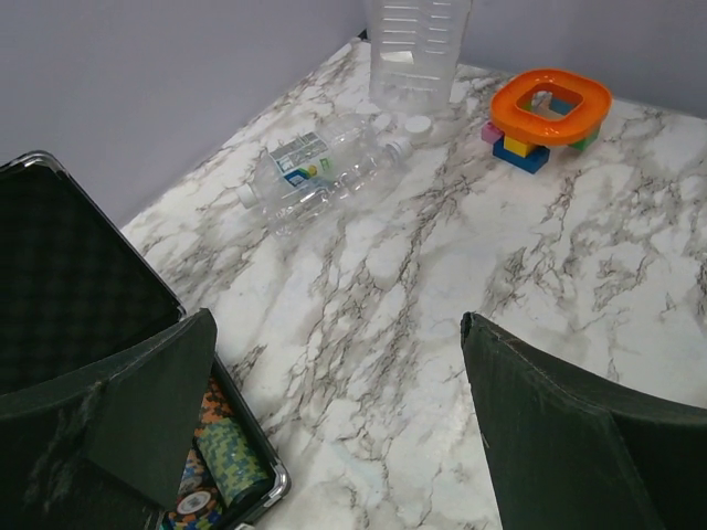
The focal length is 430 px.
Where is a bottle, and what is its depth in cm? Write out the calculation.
Pixel: (327, 168)
Edge pixels: (243, 204), (404, 139)
Size in pixels = √((404 - 243)² + (204 - 139)²) = 174 px
Real size ≈ 22.5 cm
Depth = focal length × real size / size in pixels = 430 × 22.5 / 174 = 55.6 cm
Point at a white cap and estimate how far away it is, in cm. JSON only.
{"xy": [418, 126], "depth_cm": 62.5}
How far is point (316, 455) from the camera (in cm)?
39.7
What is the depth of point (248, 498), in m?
0.350
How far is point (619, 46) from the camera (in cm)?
59.0
